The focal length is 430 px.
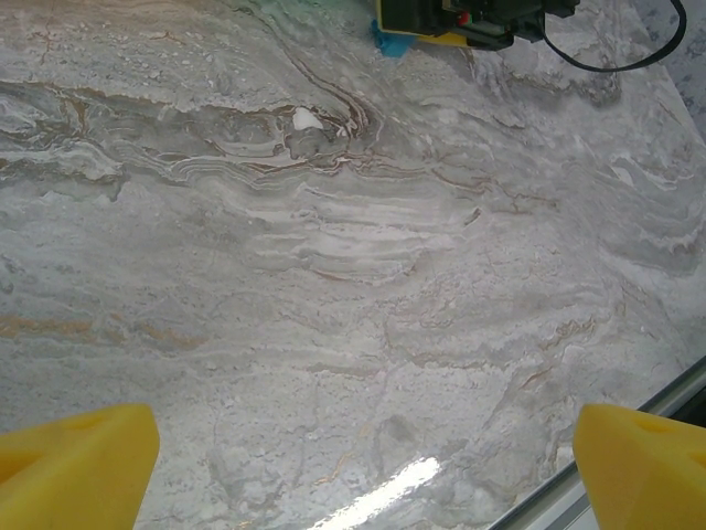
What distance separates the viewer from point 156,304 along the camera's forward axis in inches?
8.77

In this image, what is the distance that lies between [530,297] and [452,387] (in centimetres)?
10.9

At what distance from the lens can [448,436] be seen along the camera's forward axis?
27.6 centimetres

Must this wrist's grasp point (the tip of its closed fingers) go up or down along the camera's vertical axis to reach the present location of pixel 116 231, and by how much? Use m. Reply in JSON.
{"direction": "up", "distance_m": 0.053}

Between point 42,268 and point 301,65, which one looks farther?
point 301,65

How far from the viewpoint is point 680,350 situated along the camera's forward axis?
41.7cm

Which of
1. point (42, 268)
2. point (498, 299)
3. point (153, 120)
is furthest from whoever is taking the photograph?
point (498, 299)

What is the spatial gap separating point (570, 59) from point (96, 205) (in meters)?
0.496

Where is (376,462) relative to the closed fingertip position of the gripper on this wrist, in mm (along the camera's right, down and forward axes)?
(9, 79, 157)

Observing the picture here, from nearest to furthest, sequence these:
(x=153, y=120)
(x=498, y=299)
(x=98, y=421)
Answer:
(x=98, y=421) < (x=153, y=120) < (x=498, y=299)

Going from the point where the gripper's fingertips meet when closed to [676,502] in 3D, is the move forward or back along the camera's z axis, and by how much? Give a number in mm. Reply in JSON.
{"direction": "back", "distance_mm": 29}

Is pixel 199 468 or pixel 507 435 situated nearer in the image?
pixel 199 468

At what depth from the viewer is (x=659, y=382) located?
0.388m

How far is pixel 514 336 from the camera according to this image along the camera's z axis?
0.327 metres

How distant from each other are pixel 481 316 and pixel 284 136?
0.619 ft

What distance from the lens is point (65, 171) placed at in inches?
8.74

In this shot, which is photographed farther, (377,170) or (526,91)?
(526,91)

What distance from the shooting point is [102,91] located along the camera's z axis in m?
0.242

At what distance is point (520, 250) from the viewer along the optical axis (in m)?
0.357

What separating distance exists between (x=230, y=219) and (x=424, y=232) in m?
0.138

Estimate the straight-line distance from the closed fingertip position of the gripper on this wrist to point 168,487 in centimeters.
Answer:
15.8

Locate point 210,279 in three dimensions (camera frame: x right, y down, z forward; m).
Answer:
(-0.082, 0.008, 0.239)

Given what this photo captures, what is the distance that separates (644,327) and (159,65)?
452 mm

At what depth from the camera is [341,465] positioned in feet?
0.790

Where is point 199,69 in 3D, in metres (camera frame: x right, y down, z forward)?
(-0.102, -0.125, 0.274)

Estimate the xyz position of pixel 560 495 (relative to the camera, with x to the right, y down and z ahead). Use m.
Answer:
(0.144, 0.163, 0.305)

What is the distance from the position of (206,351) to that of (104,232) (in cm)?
8.1
